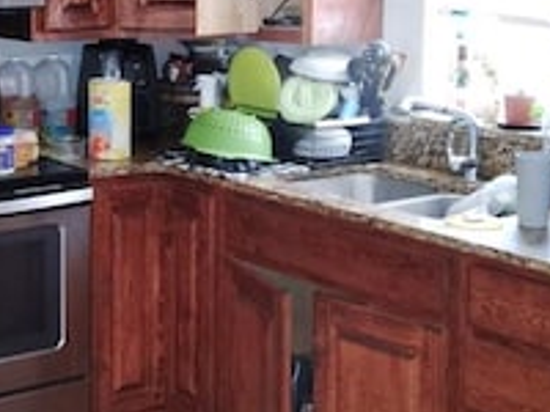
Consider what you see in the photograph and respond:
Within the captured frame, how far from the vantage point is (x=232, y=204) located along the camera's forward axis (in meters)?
3.57

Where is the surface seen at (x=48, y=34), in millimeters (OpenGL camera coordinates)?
(-672, 509, -3763)

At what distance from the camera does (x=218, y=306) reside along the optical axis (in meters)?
3.68

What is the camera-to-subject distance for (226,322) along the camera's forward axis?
3.65 meters

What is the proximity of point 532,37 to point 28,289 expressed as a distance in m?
1.54

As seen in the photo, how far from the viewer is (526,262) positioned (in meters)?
2.75

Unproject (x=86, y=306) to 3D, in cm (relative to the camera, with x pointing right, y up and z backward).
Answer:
(-53, -28, -361)

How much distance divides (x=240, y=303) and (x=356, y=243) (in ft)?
1.73

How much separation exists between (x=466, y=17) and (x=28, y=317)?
1.48 metres

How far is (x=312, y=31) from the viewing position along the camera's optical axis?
3730 millimetres

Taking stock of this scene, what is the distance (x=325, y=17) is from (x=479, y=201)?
808 mm

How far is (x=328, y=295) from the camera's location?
3.27 m

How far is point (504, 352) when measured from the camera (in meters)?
2.86

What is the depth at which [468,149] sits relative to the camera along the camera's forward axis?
142 inches

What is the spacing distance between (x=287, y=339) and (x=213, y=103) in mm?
909

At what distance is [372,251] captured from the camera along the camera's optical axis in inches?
124

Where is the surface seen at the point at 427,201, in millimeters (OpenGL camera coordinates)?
(396, 14, -3426)

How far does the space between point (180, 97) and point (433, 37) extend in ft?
2.70
